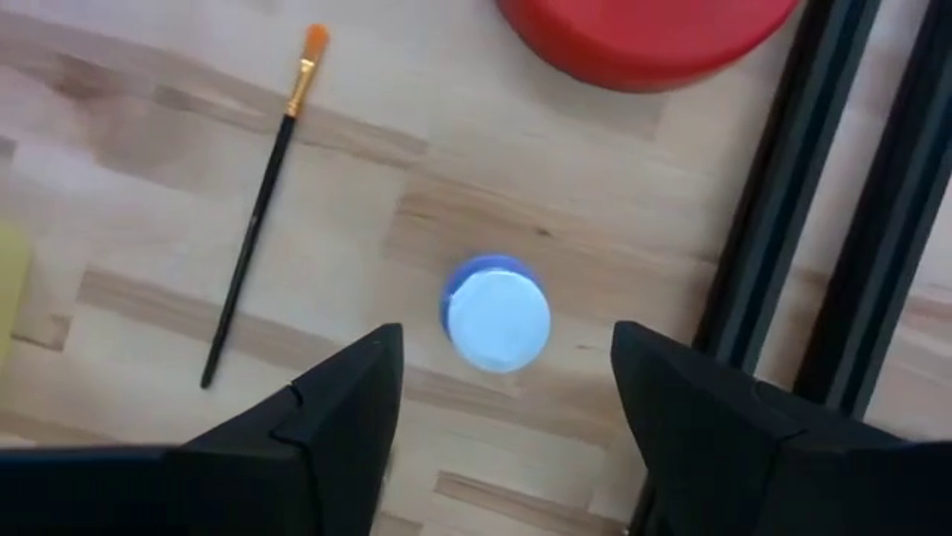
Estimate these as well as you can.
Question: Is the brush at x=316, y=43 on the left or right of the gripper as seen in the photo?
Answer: left

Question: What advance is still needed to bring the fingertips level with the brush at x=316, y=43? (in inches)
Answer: 5.5 inches

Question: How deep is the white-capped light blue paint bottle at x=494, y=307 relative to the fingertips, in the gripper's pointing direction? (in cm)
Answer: 1.7 centimeters

